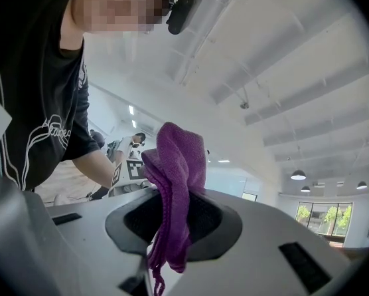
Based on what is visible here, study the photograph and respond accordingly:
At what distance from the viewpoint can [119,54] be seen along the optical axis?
1914mm

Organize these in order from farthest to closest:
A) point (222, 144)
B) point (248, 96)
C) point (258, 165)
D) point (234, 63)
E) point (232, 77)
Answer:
point (258, 165)
point (222, 144)
point (248, 96)
point (232, 77)
point (234, 63)

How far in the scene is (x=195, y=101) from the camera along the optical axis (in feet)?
9.35

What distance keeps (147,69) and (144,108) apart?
4.131 ft

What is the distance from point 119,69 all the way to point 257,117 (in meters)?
4.75

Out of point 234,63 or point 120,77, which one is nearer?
point 234,63

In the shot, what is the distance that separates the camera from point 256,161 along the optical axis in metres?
3.92

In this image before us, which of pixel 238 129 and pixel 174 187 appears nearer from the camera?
pixel 174 187

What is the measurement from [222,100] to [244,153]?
2.23 metres

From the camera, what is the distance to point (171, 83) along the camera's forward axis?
2.58 meters

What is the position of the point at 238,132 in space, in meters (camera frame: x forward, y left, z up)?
(3.491, -2.023, 0.535)

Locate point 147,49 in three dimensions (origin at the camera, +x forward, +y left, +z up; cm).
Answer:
(176.0, 91.0, 253.1)

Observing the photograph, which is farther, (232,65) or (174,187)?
(232,65)

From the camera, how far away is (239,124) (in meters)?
3.49

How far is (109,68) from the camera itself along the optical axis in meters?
1.95

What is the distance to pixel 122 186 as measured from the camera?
0.687 ft

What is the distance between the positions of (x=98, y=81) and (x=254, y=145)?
608.4 centimetres

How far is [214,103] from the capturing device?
121.46 inches

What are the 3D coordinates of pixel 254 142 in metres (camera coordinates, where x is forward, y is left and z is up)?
(3.818, -2.969, 0.197)

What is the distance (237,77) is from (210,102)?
3.819 feet

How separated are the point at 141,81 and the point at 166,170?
3.14 metres

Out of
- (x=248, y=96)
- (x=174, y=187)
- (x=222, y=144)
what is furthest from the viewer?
(x=222, y=144)

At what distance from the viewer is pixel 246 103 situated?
6.101 ft
